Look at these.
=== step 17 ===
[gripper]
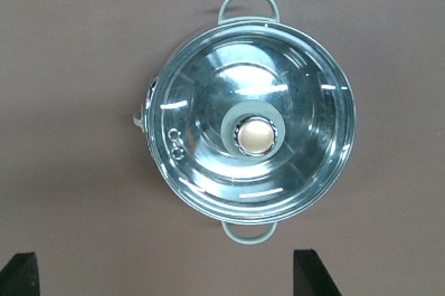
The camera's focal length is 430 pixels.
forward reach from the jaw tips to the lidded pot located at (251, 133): 29.8 centimeters
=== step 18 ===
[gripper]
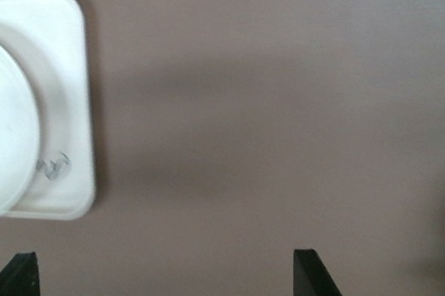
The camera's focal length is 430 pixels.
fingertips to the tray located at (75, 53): 27.0 centimeters
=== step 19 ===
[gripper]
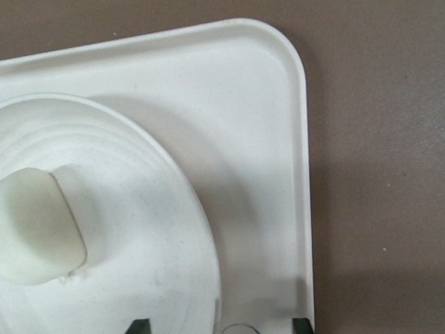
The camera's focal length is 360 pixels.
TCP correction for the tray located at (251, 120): right by 1.5 centimeters and up by 9.9 centimeters
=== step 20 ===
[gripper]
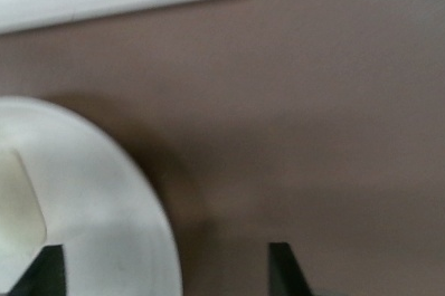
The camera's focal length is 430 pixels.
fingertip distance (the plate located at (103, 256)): 9.5 centimeters
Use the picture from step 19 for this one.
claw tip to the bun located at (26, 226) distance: 11.0 centimeters
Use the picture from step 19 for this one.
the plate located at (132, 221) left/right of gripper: left
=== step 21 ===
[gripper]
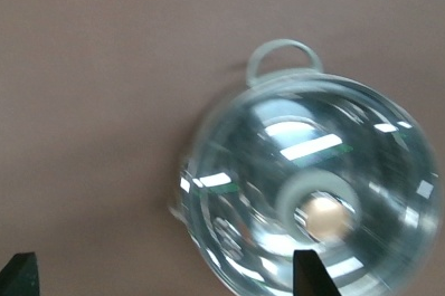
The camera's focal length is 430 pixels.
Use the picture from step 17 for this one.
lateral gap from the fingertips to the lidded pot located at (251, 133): right by 7.3 centimeters
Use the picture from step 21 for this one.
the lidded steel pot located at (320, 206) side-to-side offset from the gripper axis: right by 12.3 centimeters
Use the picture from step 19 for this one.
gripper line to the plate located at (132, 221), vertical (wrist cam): up by 4.5 centimeters
